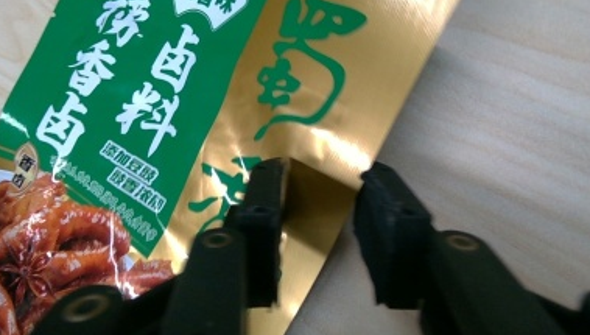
Prompt: What distance separates point (126, 24) from the camera? Tell me briefly.
Response: Measured from the camera, point (126, 24) is 5.3 inches away.

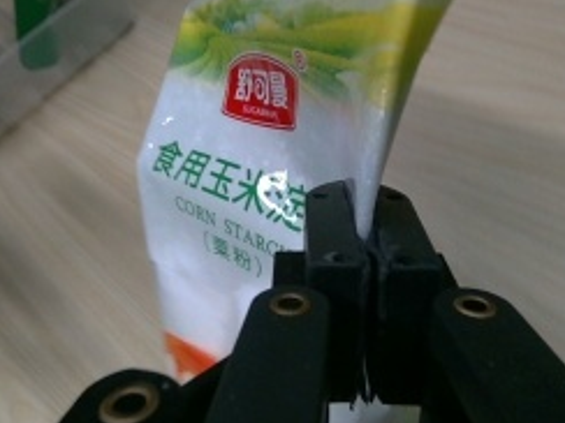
Prompt: What distance separates the bag at (276, 139) from the camera? Tell me briefly.
Response: Measured from the camera, the bag at (276, 139) is 5.6 inches away.

